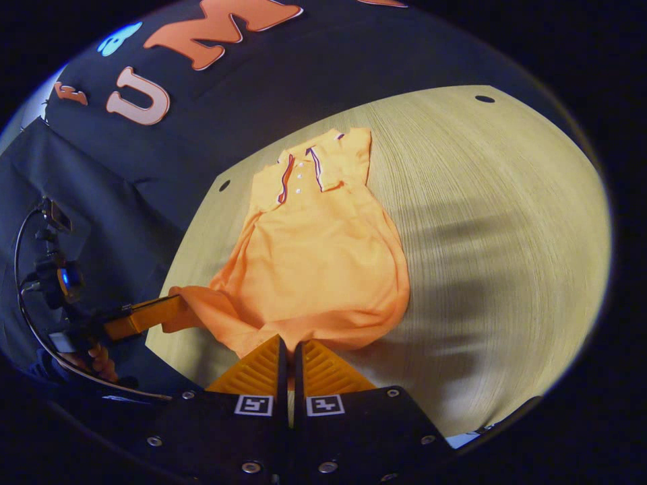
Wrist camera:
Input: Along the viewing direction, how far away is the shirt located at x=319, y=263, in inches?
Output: 9.8 inches.
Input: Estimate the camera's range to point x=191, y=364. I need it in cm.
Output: 23.9 centimeters.
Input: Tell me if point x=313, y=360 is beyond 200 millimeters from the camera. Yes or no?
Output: No.
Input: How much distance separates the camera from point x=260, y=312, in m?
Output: 0.244 meters.
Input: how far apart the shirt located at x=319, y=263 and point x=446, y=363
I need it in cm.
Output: 18.3 centimeters.
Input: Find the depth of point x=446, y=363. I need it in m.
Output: 0.127 meters.
